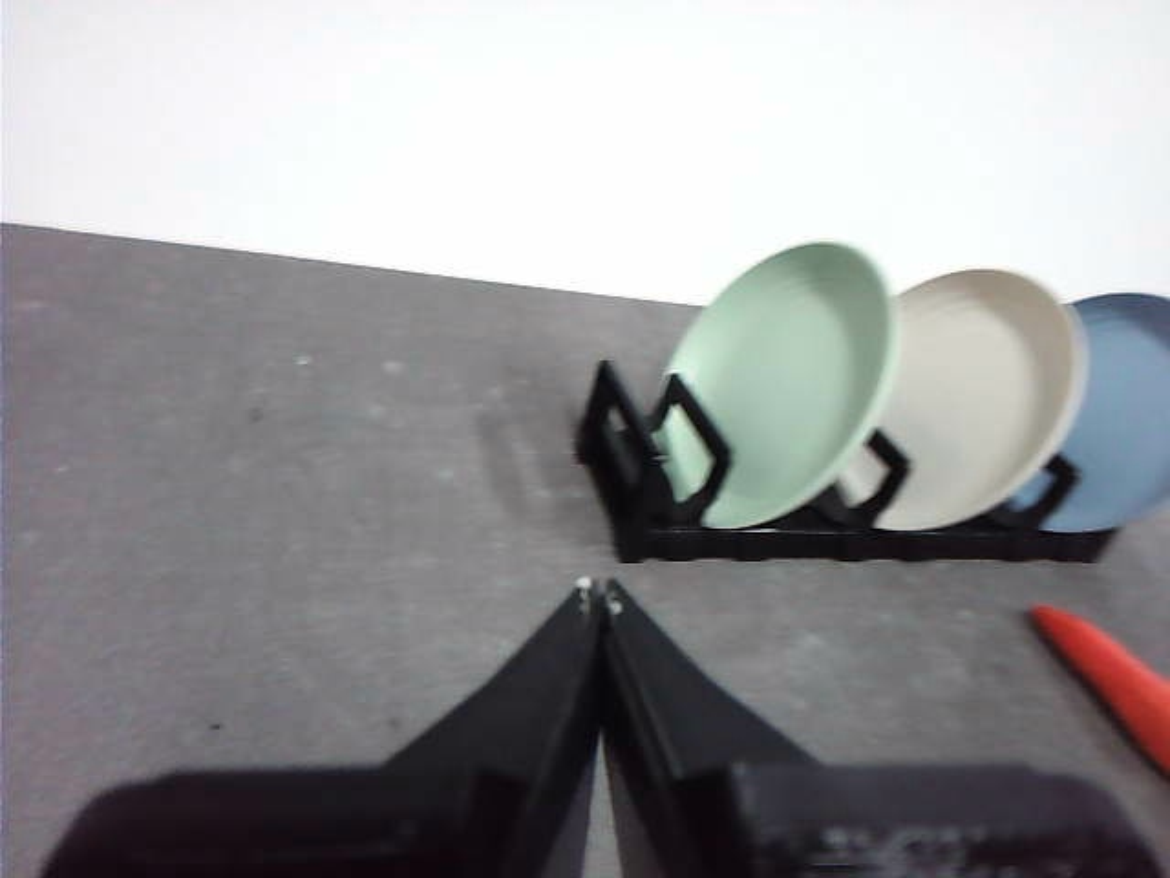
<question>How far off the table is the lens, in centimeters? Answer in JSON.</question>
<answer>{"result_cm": 31.2}</answer>
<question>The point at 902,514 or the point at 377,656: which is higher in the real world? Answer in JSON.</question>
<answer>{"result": "point at 902,514"}</answer>
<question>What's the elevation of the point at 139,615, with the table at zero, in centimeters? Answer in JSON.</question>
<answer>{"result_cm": 0.0}</answer>
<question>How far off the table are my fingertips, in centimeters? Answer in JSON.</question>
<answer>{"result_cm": 22.3}</answer>
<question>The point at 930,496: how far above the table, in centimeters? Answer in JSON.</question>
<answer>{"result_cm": 5.2}</answer>
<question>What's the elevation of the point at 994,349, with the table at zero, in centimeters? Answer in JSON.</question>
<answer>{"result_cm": 13.7}</answer>
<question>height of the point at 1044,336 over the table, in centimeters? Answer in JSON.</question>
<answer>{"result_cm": 16.2}</answer>
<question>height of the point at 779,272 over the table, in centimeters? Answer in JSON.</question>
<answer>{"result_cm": 14.7}</answer>
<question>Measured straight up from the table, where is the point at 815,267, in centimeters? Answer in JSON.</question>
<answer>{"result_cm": 16.2}</answer>
